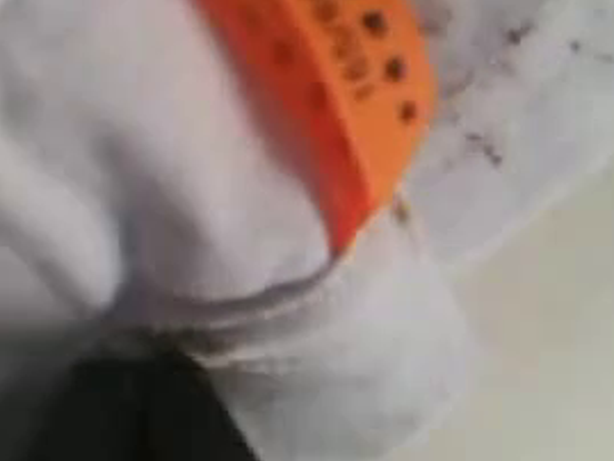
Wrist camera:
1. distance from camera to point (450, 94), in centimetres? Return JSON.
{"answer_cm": 13.0}
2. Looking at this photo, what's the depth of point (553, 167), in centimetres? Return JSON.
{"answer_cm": 13.6}
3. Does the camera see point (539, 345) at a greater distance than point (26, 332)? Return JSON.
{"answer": true}
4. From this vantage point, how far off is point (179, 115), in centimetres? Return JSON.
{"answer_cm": 10.4}
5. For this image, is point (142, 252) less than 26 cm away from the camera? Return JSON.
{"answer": true}
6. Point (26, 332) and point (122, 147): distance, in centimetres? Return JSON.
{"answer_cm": 2.0}
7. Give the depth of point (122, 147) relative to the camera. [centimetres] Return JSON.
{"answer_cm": 10.3}
